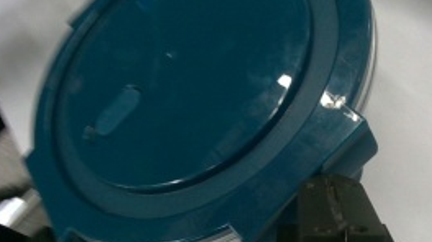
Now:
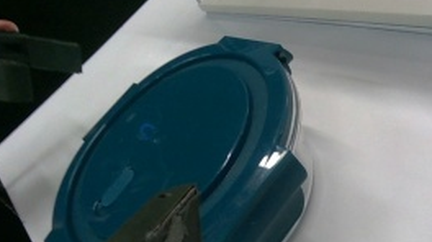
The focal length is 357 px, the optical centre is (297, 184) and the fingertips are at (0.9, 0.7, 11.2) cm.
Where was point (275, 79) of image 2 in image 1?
out of view
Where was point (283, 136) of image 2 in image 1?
[358, 93]
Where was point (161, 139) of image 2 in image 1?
[178, 54]
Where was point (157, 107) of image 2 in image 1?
[174, 4]
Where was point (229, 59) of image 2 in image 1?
out of view
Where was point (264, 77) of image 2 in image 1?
out of view
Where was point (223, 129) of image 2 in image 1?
[270, 58]
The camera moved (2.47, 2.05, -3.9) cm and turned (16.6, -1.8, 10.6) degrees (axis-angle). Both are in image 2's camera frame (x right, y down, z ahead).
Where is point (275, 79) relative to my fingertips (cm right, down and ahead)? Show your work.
Same point in image 1: out of view, so can't triangulate
Depth ≈ 16.9 cm
Right of the camera = (x - centre x) * depth / focal length = (275 - 297) * 16.9 / 357 = -1.0 cm
Down from the camera = (y - centre y) * depth / focal length = (79 - 184) * 16.9 / 357 = -5.0 cm
Offset = (right, down, depth) - fingertips = (-1.0, -5.0, 16.9) - (0.9, 0.7, 11.2) = (-1.9, -5.7, 5.7) cm
Is that point where the fingertips would close? no
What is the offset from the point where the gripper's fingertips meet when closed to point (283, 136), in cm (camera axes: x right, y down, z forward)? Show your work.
Same point in image 1: (358, 93)
Lens distortion: small
Corrected for the turn = (358, 93) rotated by (-16.6, 1.8, -10.6) degrees = (359, 187)
Parallax in x = 359 - 283 = 76 px
Pixels from centre = 359 - 297 = 62 px
Depth = (focal length * move right - pixels from centre * move ahead) / parallax = (357 * 2.47 - 62 * (-3.9)) / 76 = (881.79 - (-241.8)) / 76 = 1123.59 / 76 = 14.8 cm
Right of the camera = (x - centre x) * depth / focal length = (283 - 297) * 14.8 / 357 = -0.6 cm
Down from the camera = (y - centre y) * depth / focal length = (136 - 184) * 14.8 / 357 = -2.0 cm
Offset = (right, down, depth) - fingertips = (-0.6, -2.0, 14.8) - (0.9, 0.7, 11.2) = (-1.5, -2.7, 3.6) cm
Is that point where the fingertips would close? no
